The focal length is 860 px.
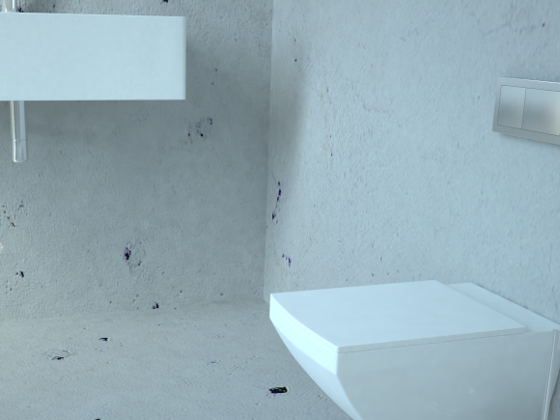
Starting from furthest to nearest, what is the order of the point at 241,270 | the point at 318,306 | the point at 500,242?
1. the point at 241,270
2. the point at 500,242
3. the point at 318,306

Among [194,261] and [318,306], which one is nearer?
[318,306]

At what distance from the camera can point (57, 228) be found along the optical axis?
253 cm

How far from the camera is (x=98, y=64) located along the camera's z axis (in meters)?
2.09

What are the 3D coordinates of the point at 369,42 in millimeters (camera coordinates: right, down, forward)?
(212, -398, 2093)

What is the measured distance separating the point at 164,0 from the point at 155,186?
549 millimetres

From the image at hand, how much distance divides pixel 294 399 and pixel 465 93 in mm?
834

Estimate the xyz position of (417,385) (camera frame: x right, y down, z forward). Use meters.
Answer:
(0.22, 0.29, 1.39)

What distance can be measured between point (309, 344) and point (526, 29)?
68 cm

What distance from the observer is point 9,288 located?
8.24 ft

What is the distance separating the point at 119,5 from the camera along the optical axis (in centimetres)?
247

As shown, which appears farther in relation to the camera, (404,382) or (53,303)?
(53,303)

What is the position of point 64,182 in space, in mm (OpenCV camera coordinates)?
(-639, -80, 2513)

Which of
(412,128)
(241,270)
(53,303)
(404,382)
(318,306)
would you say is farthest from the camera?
(241,270)

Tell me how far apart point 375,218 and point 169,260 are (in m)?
0.84

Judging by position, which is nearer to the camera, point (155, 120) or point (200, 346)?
point (200, 346)

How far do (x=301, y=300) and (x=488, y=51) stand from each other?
59 centimetres

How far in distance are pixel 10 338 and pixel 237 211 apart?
0.81 meters

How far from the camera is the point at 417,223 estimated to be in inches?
75.5

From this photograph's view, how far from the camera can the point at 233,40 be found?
2.62 meters

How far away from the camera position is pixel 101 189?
2.56 meters

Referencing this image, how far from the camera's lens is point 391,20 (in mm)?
1992

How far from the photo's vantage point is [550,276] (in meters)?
1.51
